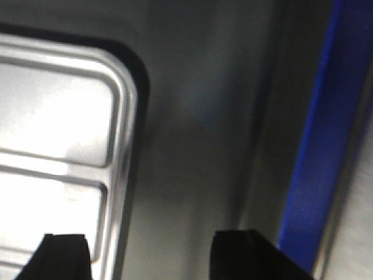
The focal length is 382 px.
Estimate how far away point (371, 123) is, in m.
0.137
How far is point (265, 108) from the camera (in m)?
0.145
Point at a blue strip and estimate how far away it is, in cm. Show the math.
Location: (332, 119)
Opposite edges: (307, 116), (351, 126)
Span in pixels = sqrt((351 - 307)^2 + (126 - 116)^2) = 45 px
Real span ≈ 1.7 cm
Distance = focal length * real span / span in pixels = 382 * 1.7 / 45 = 14.4 cm
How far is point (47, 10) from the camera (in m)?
0.144
